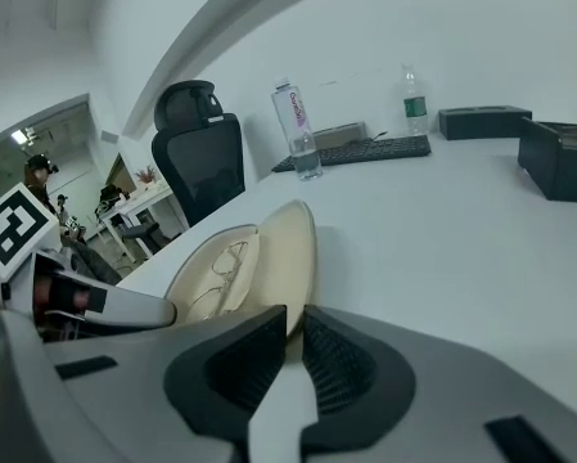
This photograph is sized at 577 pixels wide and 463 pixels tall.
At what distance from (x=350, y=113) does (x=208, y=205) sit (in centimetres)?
64.3

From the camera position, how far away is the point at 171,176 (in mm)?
577

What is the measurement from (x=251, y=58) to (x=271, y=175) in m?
0.597

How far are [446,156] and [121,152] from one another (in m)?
2.925

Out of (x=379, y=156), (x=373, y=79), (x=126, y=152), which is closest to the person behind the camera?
(x=379, y=156)

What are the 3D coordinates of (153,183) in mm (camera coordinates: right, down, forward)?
(-1497, -502, 1885)

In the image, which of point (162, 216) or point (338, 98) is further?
point (162, 216)

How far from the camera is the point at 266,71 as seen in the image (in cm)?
66.8

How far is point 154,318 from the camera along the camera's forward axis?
0.480ft

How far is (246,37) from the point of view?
60.4 cm

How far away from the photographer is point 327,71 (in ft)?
1.822

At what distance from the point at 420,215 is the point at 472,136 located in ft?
1.284

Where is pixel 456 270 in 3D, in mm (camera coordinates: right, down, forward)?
(141, 37, 133)

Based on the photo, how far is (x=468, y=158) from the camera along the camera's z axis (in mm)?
273

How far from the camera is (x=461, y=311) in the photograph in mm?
106

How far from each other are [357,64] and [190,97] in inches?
23.96

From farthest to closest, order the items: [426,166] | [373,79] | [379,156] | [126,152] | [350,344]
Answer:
[126,152] → [373,79] → [379,156] → [426,166] → [350,344]

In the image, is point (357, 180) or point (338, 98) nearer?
point (357, 180)

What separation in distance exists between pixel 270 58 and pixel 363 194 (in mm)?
753

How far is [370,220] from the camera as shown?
23.5 centimetres

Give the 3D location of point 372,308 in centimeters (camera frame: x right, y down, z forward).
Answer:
(6.4, 6.1, 14.2)

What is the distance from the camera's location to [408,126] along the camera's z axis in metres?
0.487

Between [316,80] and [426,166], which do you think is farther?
[316,80]
